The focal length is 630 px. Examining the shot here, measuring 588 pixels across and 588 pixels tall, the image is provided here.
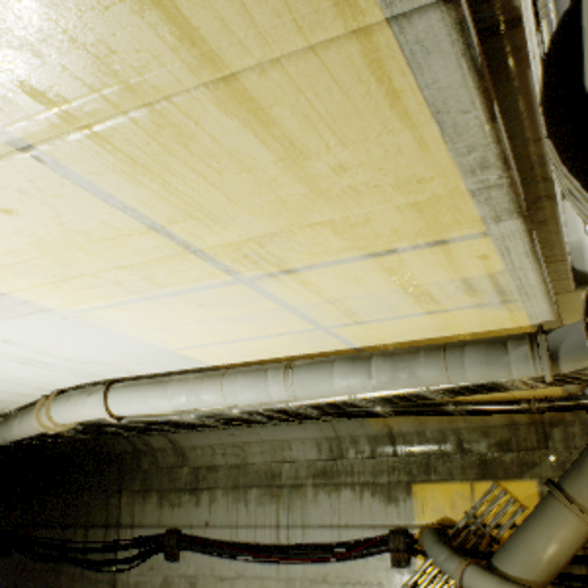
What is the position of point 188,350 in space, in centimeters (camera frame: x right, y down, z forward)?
(-67, 36, 394)

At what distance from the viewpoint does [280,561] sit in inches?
287

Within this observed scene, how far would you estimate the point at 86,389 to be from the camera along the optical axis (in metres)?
4.78

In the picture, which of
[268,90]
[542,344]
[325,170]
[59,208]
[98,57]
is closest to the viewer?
[98,57]

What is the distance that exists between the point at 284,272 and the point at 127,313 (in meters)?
0.98

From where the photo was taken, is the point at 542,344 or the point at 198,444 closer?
the point at 542,344

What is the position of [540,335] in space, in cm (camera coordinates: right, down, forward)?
(132, 22, 336)

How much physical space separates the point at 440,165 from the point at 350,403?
3.43 meters

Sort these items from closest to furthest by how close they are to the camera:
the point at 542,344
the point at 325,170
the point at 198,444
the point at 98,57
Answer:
the point at 98,57, the point at 325,170, the point at 542,344, the point at 198,444

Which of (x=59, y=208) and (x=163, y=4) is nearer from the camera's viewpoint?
(x=163, y=4)

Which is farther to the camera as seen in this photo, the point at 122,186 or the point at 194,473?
the point at 194,473

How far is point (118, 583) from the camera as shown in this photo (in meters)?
8.17

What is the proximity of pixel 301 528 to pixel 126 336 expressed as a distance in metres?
4.58

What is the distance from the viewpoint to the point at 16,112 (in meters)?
1.59

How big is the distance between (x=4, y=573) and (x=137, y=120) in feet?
31.3

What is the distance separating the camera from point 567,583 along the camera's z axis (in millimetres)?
5958

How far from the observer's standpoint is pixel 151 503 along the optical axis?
27.3 ft

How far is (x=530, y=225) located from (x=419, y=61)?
1050 millimetres

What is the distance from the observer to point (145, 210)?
211cm

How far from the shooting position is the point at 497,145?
1765 millimetres

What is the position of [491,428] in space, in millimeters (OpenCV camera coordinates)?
(2090, 1434, 6596)

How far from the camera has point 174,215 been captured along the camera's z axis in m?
2.15

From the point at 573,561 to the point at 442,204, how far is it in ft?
17.1
